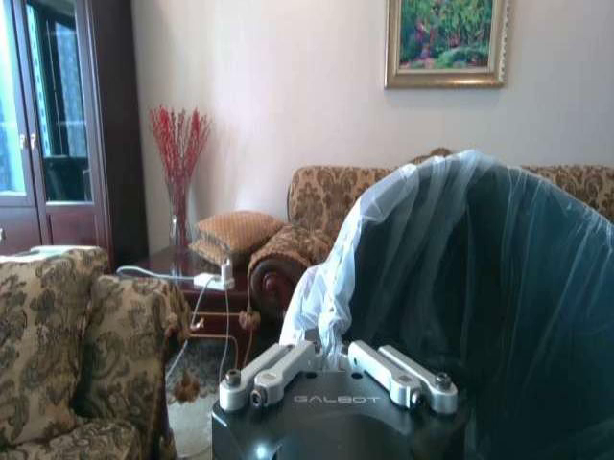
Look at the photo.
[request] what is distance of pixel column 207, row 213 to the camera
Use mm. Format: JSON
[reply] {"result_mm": 2310}
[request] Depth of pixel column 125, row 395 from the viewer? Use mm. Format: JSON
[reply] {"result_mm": 872}
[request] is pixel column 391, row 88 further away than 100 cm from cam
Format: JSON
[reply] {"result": true}
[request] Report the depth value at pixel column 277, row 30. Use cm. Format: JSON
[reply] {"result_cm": 215.4}
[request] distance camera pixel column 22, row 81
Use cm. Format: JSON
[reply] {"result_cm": 188.6}
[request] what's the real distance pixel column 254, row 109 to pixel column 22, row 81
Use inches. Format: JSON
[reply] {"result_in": 54.6}
